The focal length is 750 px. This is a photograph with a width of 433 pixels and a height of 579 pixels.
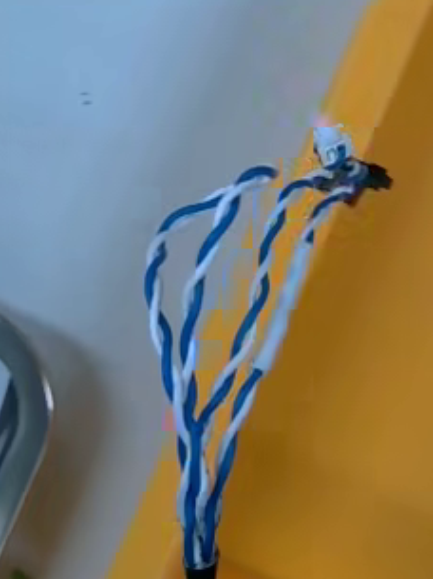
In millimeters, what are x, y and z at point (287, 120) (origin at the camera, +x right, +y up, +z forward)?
(26, 63, 276)

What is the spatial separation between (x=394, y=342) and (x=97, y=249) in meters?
0.117

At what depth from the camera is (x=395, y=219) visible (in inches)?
10.85

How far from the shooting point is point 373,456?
11.30 inches

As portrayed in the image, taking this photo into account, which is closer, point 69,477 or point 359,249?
point 359,249

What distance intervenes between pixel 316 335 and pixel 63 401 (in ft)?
0.331

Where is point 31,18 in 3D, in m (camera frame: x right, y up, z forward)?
(-0.070, 0.103, 0.277)

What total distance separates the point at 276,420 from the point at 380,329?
52 mm

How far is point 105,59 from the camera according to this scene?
0.277 meters

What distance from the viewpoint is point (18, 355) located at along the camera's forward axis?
0.261 meters

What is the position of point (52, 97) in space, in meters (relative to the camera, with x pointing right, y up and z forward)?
(-0.062, 0.073, 0.280)

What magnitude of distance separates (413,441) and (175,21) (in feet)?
0.592

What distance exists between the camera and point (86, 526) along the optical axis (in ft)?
0.983

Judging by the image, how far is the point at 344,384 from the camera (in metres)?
0.284

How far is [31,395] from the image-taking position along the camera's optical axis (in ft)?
0.851

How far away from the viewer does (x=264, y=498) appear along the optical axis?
0.957 ft

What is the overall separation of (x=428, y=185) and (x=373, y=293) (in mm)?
44

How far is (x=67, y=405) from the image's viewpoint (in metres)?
0.294

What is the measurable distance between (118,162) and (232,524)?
5.74 inches
